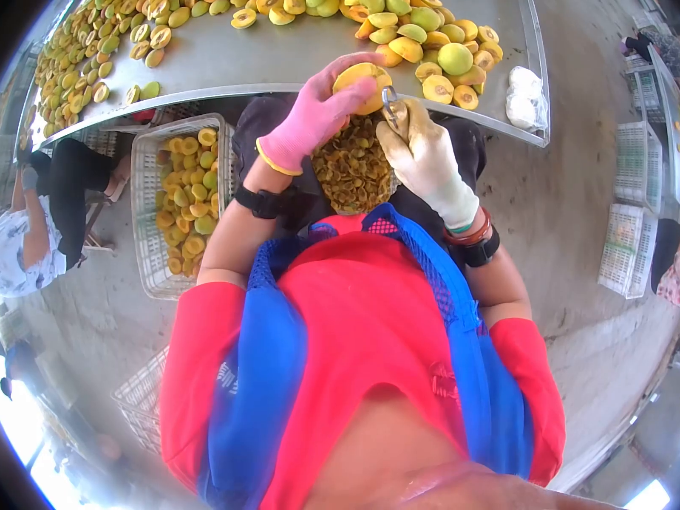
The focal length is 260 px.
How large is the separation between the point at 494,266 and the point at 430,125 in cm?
19.8

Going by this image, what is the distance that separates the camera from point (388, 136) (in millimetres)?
253

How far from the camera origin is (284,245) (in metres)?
0.340

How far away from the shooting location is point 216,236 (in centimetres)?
31.5

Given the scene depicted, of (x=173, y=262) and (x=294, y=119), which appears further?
(x=173, y=262)

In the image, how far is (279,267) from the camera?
1.080 ft

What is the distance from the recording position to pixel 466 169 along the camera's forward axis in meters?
0.430

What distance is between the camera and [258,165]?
288 mm

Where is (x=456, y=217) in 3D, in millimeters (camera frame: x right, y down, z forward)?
(132, -43, 274)

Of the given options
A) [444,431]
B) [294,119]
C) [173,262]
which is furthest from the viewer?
[173,262]

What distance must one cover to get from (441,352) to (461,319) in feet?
0.148

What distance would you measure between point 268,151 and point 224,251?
5.47 inches

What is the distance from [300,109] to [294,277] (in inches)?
7.15

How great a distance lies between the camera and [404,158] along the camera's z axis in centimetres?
25.0

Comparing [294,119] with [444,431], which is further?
[294,119]

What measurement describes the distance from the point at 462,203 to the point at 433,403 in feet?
0.694

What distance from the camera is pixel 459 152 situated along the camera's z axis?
426 mm

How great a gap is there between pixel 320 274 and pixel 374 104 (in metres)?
0.202

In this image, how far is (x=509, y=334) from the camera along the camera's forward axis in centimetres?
24.0

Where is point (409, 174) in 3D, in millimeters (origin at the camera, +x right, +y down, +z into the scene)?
(72, -85, 259)

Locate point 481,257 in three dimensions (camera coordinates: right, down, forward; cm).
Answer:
(17.7, 0.3, 29.3)

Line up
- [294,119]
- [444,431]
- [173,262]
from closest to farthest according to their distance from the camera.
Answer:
1. [444,431]
2. [294,119]
3. [173,262]
